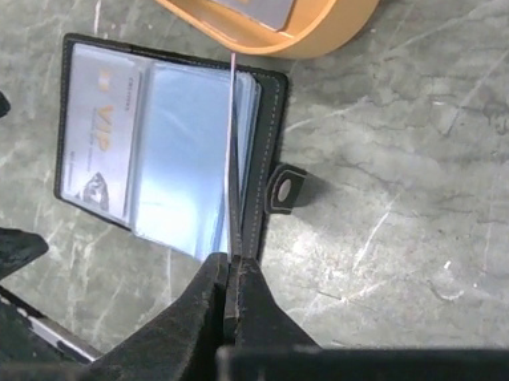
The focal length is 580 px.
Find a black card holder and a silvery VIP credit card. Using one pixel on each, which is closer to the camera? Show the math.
Black card holder: at (275, 179), depth ≈ 27.3 cm
Silvery VIP credit card: at (102, 104), depth ≈ 33.0 cm
Compare the depths: 27.3 < 33.0
Answer: black card holder
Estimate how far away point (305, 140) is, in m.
0.268
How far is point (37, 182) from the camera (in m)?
0.386
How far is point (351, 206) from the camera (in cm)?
25.8
